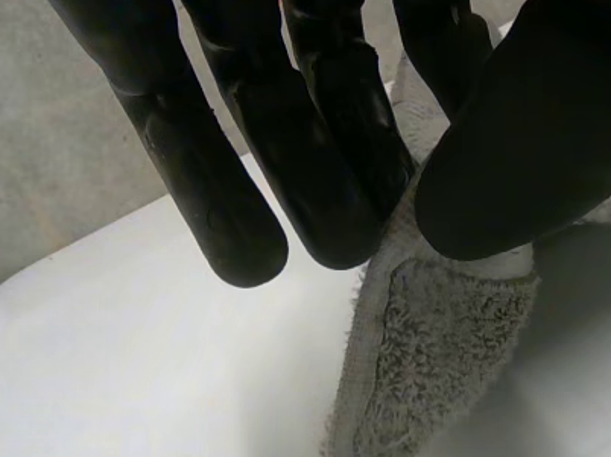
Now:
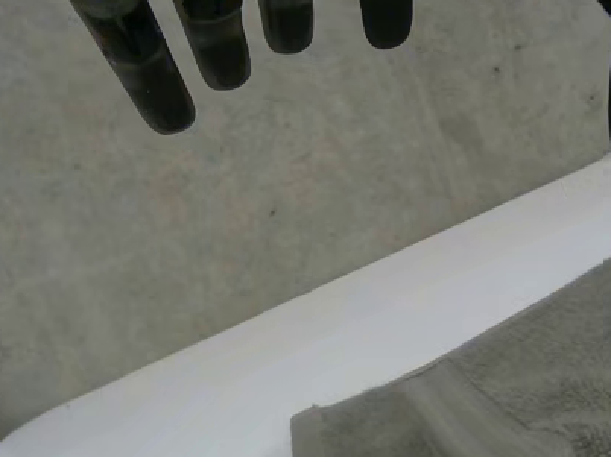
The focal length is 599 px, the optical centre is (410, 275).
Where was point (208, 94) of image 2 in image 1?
out of view
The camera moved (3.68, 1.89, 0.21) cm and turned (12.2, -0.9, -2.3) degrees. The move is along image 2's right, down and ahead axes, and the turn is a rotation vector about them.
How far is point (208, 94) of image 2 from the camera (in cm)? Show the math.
In image 1: out of view, so can't triangulate
Estimated depth ≈ 62.4 cm
